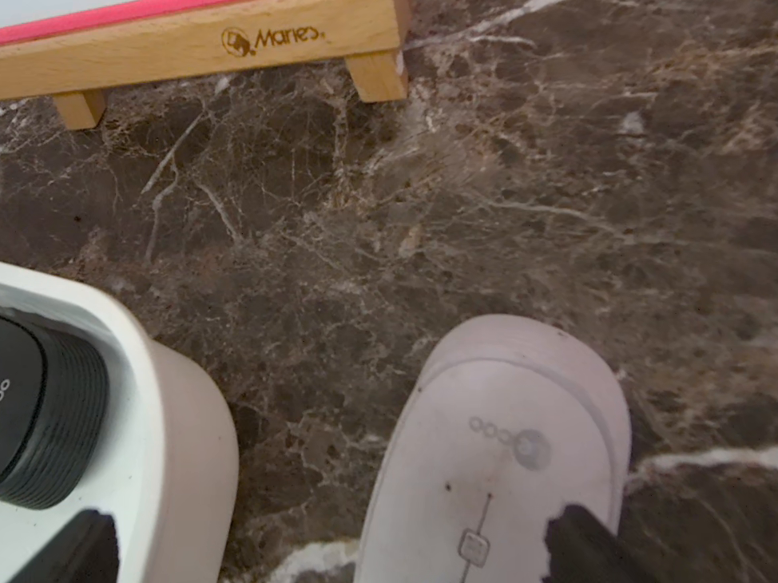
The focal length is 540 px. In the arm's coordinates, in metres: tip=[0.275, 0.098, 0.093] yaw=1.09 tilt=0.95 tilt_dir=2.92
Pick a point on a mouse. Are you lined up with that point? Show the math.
Mouse: pixel (512, 438)
Where the gripper would land if lowered vertically: (395, 530)
Gap right in the image: about 0.032 m
Gap up in the image: about 0.020 m
Image right, in the arm's axes = (cos(yaw), sin(yaw)) = (cos(1.09), sin(1.09)) = (0.462, 0.887)
Image up, in the arm's axes = (-sin(yaw), cos(yaw)) = (-0.887, 0.462)
Move = gap right * image right + gap up * image up = 0.032 * (0.462, 0.887) + 0.020 * (-0.887, 0.462) = (-0.003, 0.038) m
Target = tip + move = (0.275, 0.098) + (-0.003, 0.038) = (0.272, 0.136) m
Length of the move = sqrt((-0.003)^2 + 0.038^2) = 0.038 m
Lined up (within 0.02 m)? 0.038 >= 0.02, so no
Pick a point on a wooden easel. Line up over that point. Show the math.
Wooden easel: pixel (347, 18)
Where the gripper would land if lowered vertically: (395, 530)
Gap right in the image: about 0.000 m
Gap up in the image: about 0.134 m
Image right, in the arm's axes = (cos(yaw), sin(yaw)) = (cos(1.09), sin(1.09)) = (0.462, 0.887)
Image up, in the arm's axes = (-sin(yaw), cos(yaw)) = (-0.887, 0.462)
Move = gap right * image right + gap up * image up = 0.000 * (0.462, 0.887) + 0.134 * (-0.887, 0.462) = (-0.119, 0.062) m
Target = tip + move = (0.275, 0.098) + (-0.119, 0.062) = (0.156, 0.160) m
Length of the move = sqrt((-0.119)^2 + 0.062^2) = 0.134 m
Lined up before the move (within 0.02 m)? 0.134 >= 0.02, so no
